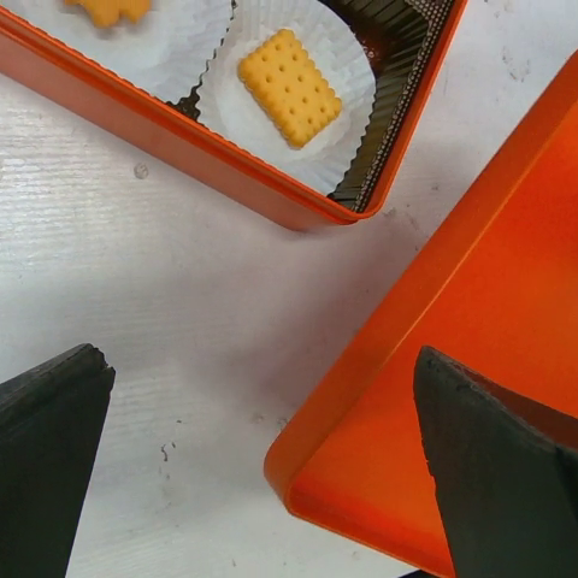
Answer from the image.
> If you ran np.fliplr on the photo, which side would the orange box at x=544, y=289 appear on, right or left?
Left
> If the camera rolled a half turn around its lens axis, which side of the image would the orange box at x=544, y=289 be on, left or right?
Left
